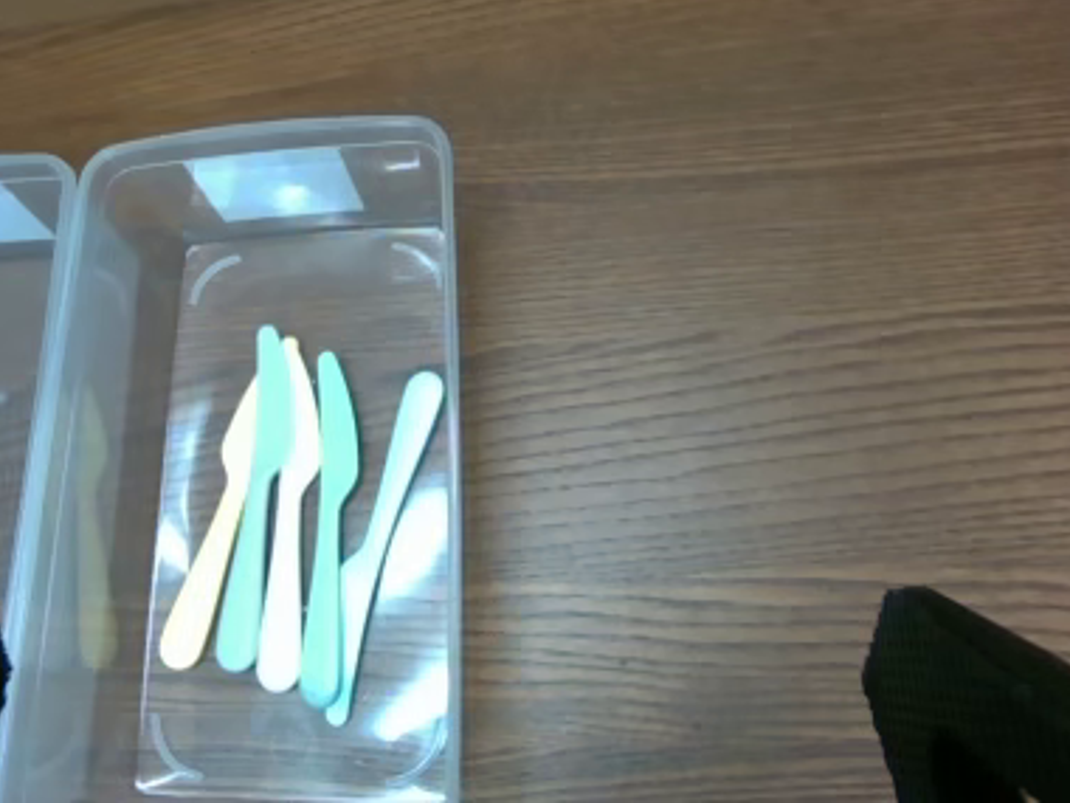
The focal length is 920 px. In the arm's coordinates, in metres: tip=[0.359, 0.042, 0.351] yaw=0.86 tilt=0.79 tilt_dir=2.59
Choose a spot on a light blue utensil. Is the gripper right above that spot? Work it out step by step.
Light blue utensil: at (420, 404)
Going straight down, the gripper lands at: (548, 630)
Gap right in the picture ≈ -0.061 m
Gap up in the picture ≈ 0.109 m
Picture right, in the arm's axes = (cos(yaw), sin(yaw)) = (cos(0.86), sin(0.86)) = (0.652, 0.758)
Picture up, in the arm's axes = (-sin(yaw), cos(yaw)) = (-0.758, 0.652)
Move = gap right × picture right + gap up × picture up = -0.061 × (0.652, 0.758) + 0.109 × (-0.758, 0.652) = (-0.122, 0.025) m
Goal = tip + move = (0.359, 0.042) + (-0.122, 0.025) = (0.237, 0.067) m
Length of the move = √((-0.122)² + 0.025²) = 0.125 m
Lined up (within 0.02 m)? 0.125 ≥ 0.02, so no
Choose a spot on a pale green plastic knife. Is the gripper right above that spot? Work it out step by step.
Pale green plastic knife: at (240, 615)
Going straight down, the gripper lands at: (548, 630)
Gap right in the picture ≈ -0.152 m
Gap up in the picture ≈ 0.005 m
Picture right, in the arm's axes = (cos(yaw), sin(yaw)) = (cos(0.86), sin(0.86)) = (0.652, 0.758)
Picture up, in the arm's axes = (-sin(yaw), cos(yaw)) = (-0.758, 0.652)
Move = gap right × picture right + gap up × picture up = -0.152 × (0.652, 0.758) + 0.005 × (-0.758, 0.652) = (-0.103, -0.112) m
Goal = tip + move = (0.359, 0.042) + (-0.103, -0.112) = (0.256, -0.070) m
Length of the move = √((-0.103)² + (-0.112)²) = 0.152 m
Lined up (within 0.02 m)? 0.152 ≥ 0.02, so no
